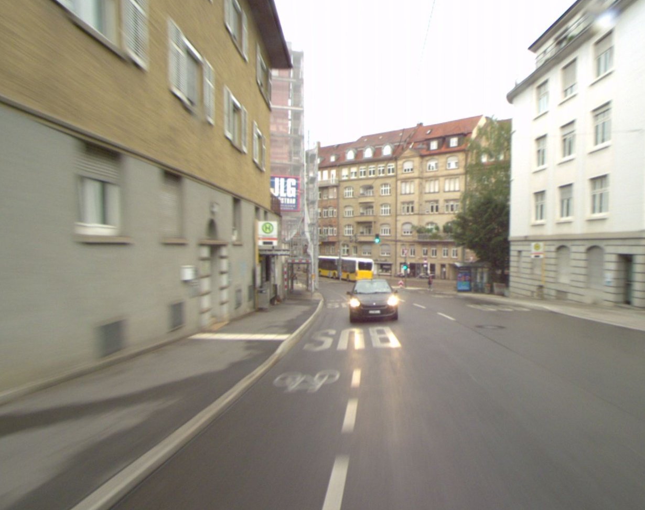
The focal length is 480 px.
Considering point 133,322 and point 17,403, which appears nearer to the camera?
point 17,403

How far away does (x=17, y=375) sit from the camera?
626 cm

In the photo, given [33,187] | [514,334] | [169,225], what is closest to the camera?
[33,187]

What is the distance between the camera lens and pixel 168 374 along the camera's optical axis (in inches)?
321

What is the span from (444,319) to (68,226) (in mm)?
11770

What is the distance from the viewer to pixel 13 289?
20.5ft

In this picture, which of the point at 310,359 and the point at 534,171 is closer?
the point at 310,359

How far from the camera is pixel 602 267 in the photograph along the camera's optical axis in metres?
21.6

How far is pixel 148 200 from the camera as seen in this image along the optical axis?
31.7ft

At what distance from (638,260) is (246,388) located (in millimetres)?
18529

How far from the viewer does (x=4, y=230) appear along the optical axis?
6153 mm

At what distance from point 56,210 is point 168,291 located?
3.77 m

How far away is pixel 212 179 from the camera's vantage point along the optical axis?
13479 mm

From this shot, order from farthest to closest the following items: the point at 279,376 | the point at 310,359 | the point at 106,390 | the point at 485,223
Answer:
the point at 485,223
the point at 310,359
the point at 279,376
the point at 106,390

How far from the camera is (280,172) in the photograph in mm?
36856

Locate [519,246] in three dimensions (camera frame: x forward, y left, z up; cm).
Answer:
(3186, -1403, 57)

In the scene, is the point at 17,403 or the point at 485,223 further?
the point at 485,223

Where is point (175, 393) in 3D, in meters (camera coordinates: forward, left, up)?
(6.95, 1.95, -1.95)

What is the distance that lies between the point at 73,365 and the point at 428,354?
617 centimetres

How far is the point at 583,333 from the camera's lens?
38.9 feet

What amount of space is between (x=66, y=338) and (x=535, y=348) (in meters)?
8.46

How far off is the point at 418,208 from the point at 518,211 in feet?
147

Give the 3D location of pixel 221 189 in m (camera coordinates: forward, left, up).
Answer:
(14.33, 2.69, 1.82)
